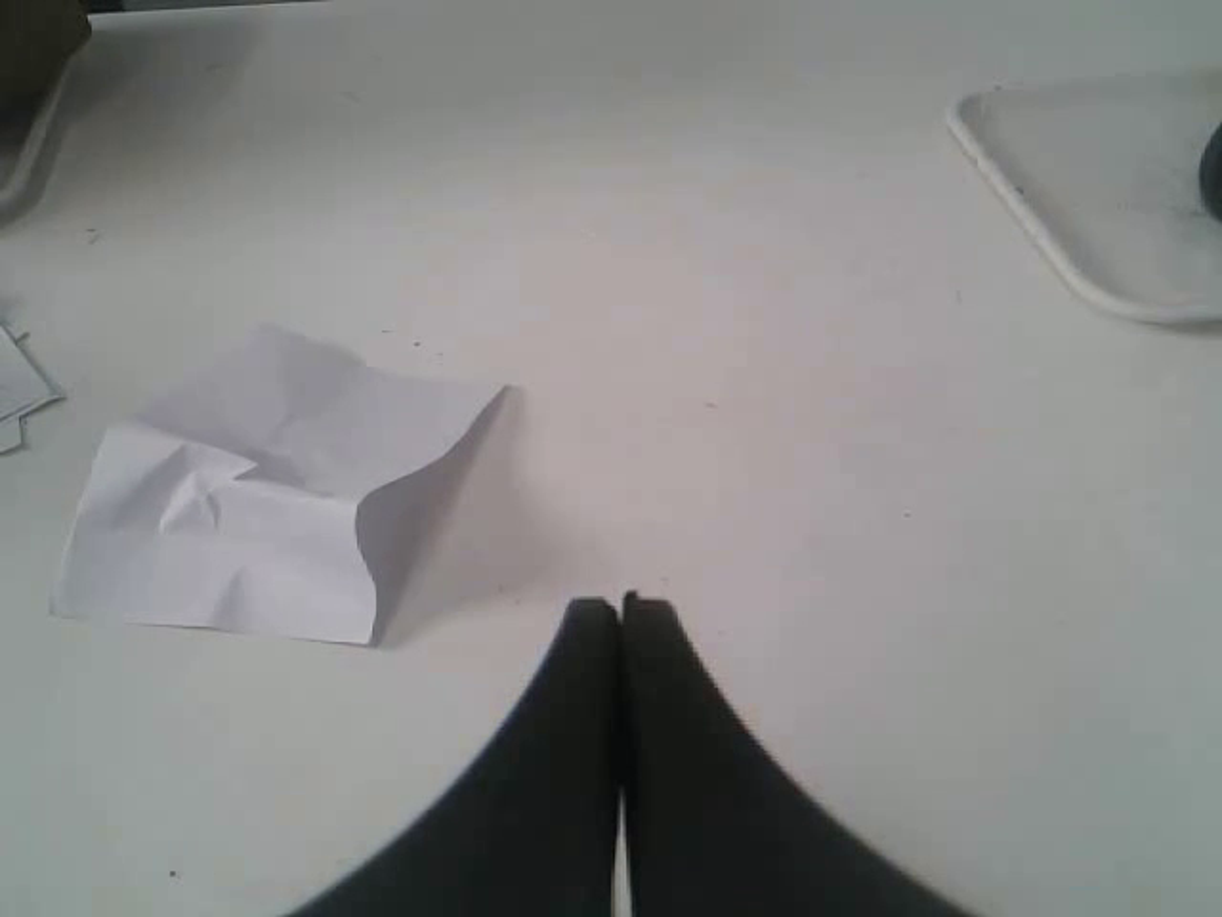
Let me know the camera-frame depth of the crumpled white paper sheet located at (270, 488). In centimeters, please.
28.6 cm.
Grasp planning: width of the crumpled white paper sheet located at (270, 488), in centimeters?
10.9 cm.
